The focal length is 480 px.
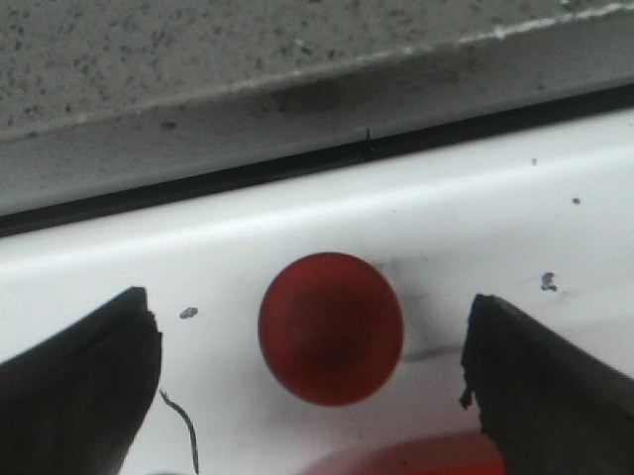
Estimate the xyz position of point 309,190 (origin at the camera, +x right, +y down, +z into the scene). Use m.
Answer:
(-0.004, -0.011, 0.214)

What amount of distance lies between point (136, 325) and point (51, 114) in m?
0.066

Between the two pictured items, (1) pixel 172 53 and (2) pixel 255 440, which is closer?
(1) pixel 172 53

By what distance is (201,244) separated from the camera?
0.213 metres

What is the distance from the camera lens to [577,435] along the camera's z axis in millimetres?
73

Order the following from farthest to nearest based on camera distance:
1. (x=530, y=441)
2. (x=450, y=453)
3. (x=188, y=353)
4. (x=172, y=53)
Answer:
(x=188, y=353) → (x=450, y=453) → (x=172, y=53) → (x=530, y=441)

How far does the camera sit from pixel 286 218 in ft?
0.696

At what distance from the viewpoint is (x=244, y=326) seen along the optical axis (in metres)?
0.202

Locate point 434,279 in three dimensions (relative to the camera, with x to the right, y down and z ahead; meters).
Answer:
(0.048, 0.026, 0.199)

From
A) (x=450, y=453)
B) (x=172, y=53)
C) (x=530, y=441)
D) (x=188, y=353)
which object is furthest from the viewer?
(x=188, y=353)

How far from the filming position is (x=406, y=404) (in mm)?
181

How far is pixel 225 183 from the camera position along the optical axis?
0.715 feet

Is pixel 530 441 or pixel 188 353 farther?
pixel 188 353

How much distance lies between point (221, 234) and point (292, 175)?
0.041 metres

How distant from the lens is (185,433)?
0.193 metres

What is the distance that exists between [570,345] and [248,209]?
153 millimetres

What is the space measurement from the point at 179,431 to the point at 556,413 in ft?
0.518

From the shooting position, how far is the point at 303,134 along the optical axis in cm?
15.8

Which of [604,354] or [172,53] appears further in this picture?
[604,354]

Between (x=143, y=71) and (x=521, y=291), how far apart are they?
158 millimetres

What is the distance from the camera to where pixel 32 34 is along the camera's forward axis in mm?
132

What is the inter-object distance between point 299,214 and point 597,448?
0.154m

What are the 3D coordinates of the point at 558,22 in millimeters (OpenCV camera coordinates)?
(59, -47, 120)
